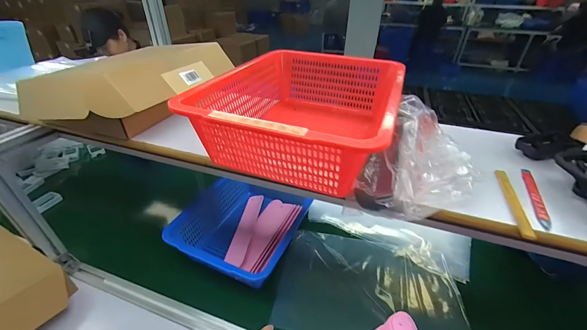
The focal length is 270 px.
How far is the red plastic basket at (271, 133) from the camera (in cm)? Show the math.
Edge pixels: (170, 98), (391, 142)
Real size across the line of sight ≈ 41.9 cm
Size in pixels = √((391 − 170)² + (142 − 98)²) = 225 px
Depth = focal length × real size ÷ size in pixels = 270 × 41.9 ÷ 225 = 50.3 cm
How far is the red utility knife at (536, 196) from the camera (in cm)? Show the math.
Edge pixels: (524, 169), (548, 231)
Real size across the line of sight ≈ 10.0 cm
Size in pixels = √((548 − 524)² + (231 − 169)²) = 66 px
Depth = focal length × real size ÷ size in pixels = 270 × 10.0 ÷ 66 = 40.9 cm
